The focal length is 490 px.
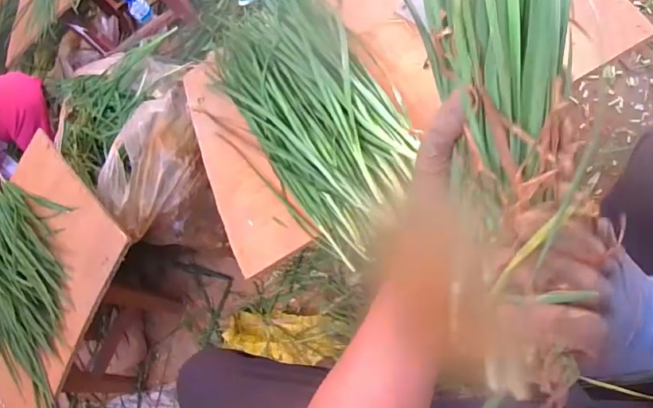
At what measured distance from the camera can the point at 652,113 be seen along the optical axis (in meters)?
0.875

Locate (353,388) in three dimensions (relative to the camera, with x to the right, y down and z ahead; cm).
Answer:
(1.4, 13.8, 35.0)

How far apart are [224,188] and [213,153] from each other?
2.64 inches

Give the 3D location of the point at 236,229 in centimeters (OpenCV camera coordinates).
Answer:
(-12.9, 3.7, 69.3)

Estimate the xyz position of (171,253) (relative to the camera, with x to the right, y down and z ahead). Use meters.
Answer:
(-0.395, 0.126, 1.188)

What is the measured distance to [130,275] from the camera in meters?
1.226

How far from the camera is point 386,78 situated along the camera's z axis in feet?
2.138

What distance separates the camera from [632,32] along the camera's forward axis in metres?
0.548

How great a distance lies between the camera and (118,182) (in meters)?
0.879

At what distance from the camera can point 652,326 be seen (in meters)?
0.266

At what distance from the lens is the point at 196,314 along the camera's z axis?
1.156 m

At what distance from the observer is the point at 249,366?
61.5 centimetres

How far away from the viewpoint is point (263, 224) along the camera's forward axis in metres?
0.678
